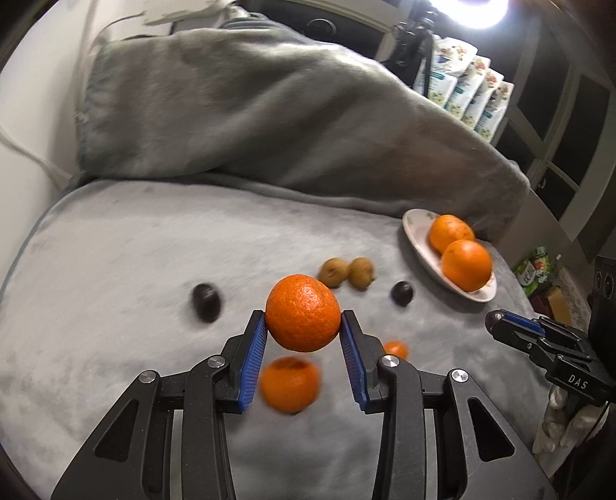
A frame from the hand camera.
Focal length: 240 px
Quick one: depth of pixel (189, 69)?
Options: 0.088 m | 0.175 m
0.175 m
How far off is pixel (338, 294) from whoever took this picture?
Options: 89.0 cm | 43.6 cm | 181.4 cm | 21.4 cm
21.4 cm
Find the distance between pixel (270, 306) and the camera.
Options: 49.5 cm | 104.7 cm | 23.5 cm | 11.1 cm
11.1 cm
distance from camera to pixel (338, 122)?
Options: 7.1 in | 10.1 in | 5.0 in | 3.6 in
10.1 in
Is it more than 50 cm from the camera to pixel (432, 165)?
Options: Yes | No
No
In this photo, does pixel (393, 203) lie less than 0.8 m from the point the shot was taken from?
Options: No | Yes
Yes
